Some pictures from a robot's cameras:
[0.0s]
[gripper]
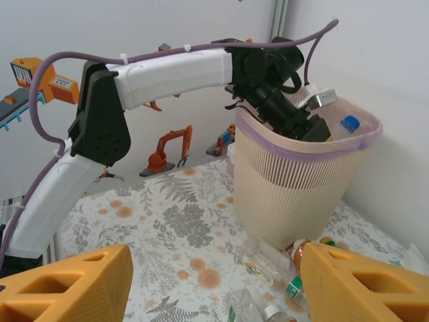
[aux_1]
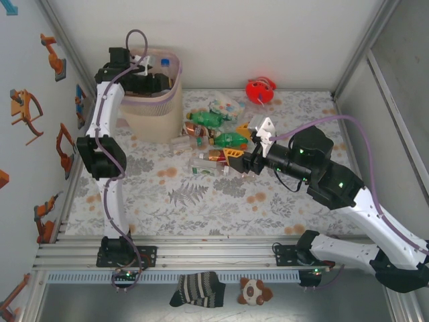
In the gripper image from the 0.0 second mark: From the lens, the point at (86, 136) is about 0.347 m away.
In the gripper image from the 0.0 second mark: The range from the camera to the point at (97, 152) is 0.365 m.
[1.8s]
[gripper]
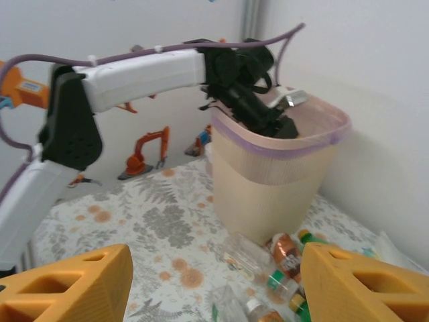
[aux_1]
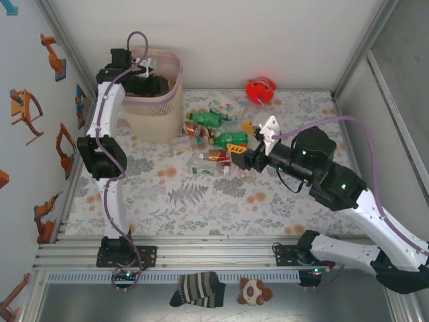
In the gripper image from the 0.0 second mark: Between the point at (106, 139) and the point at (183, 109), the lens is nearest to the point at (106, 139).
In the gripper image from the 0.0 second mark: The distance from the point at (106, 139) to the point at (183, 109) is 0.478 m.
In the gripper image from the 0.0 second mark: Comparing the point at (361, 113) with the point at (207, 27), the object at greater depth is the point at (207, 27).
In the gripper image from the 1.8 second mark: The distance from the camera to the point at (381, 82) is 0.603 m.
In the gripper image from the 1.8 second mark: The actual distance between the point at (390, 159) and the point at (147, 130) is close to 0.669 m.
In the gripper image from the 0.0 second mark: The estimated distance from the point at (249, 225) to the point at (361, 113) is 0.347 m.
